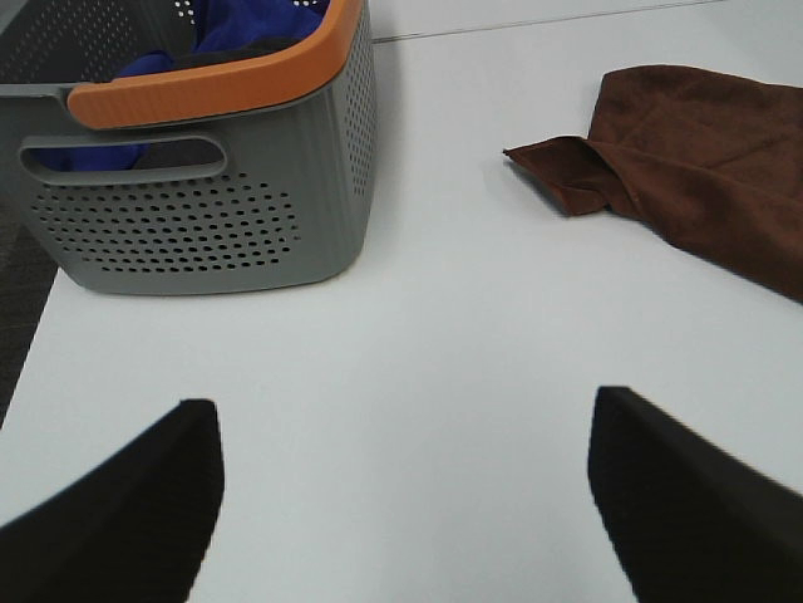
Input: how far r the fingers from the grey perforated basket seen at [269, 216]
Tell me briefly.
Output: Approximately 12.2 inches.
